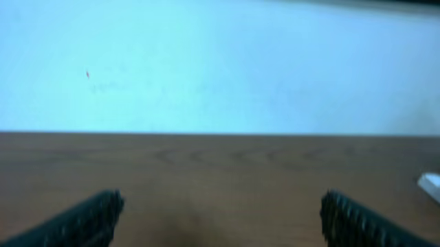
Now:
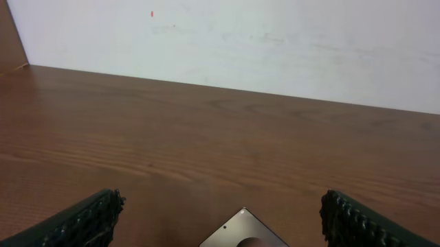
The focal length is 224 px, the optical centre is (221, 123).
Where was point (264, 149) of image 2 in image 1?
[204, 207]
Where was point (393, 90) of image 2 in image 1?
[321, 121]
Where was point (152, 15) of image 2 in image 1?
[88, 75]
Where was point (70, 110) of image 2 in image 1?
[4, 189]
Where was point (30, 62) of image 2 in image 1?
out of view
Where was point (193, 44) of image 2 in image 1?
[134, 98]
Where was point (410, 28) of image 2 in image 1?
[326, 72]
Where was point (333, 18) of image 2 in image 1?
[261, 68]
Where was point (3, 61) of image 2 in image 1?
out of view
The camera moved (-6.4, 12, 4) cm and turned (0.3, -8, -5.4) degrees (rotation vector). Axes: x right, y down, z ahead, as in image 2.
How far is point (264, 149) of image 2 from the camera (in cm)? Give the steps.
In image 1: (204, 207)
Lens distortion: small
Without the rotation = (204, 207) rotated by (-0.3, 8, 5.4) degrees = (227, 208)
Parallax in y = 208 - 149 = 59 px
Pixels from centre = 208 - 123 = 85 px
Depth = (focal length * move down - pixels from centre * move ahead) / parallax = (224 * 12 - 85 * 4) / 59 = (2688 - 340) / 59 = 2348 / 59 = 39.8 cm
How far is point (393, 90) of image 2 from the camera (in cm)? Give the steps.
In image 1: (321, 121)
Lens distortion: small
Without the rotation = (321, 121) rotated by (-0.3, 8, 5.4) degrees = (361, 134)
Parallax in y = 134 - 90 = 44 px
Pixels from centre = 134 - 123 = 11 px
Depth = (focal length * move down - pixels from centre * move ahead) / parallax = (224 * 12 - 11 * 4) / 44 = (2688 - 44) / 44 = 2644 / 44 = 60.1 cm
